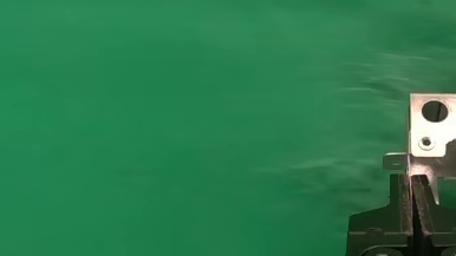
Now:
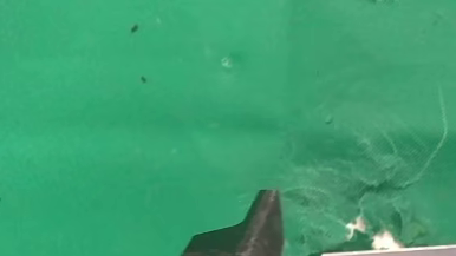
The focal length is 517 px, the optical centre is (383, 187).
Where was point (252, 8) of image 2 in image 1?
out of view
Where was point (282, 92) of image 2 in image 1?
out of view
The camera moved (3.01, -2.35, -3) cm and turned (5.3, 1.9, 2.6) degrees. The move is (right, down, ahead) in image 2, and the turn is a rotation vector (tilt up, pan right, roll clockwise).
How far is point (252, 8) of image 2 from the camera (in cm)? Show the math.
Match in image 1: out of view, so can't triangulate
Estimated depth ≈ 23.4 cm
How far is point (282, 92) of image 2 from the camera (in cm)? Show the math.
Match in image 1: out of view, so can't triangulate
Estimated depth ≈ 23.1 cm
